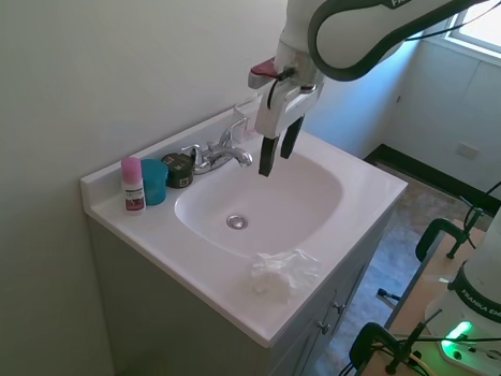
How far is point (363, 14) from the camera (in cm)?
48.4
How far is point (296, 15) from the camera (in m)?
0.596
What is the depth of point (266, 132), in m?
0.645
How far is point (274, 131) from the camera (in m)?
0.642
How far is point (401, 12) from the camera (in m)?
0.471
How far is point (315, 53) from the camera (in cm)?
53.2
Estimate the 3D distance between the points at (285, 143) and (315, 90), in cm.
11.0
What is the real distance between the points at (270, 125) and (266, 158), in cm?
9.6
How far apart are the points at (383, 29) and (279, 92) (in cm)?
17.7
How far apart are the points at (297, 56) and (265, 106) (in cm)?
8.8
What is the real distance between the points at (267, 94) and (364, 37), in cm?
17.2
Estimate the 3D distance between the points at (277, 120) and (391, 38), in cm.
20.1
